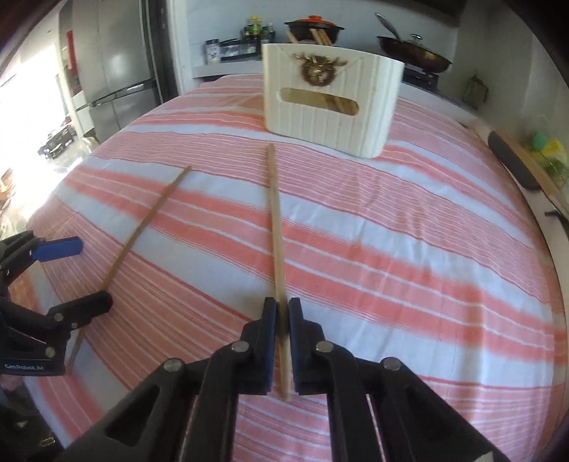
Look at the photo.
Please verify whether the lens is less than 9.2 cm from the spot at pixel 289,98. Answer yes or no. No.
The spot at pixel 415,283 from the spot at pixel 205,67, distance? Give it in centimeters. 92.2
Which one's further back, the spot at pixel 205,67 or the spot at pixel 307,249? spot at pixel 205,67
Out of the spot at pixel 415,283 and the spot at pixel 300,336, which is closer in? spot at pixel 300,336
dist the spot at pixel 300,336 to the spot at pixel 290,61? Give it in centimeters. 25.4
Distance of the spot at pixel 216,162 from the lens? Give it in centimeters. 22.0
